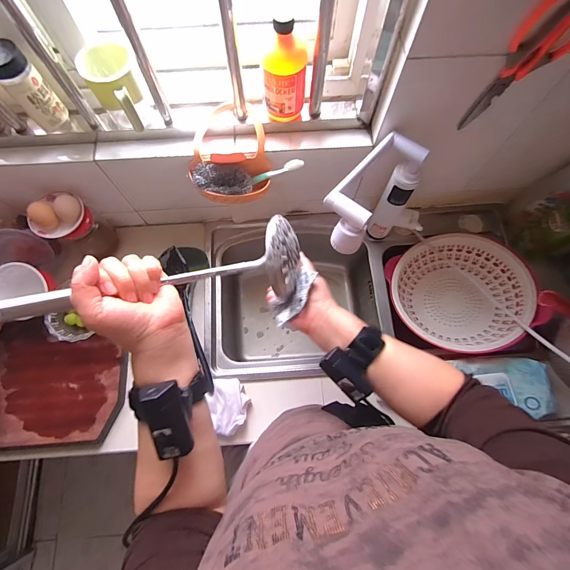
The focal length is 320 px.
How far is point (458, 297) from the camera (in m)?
0.715
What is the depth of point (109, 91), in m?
0.456
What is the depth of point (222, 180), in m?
0.572
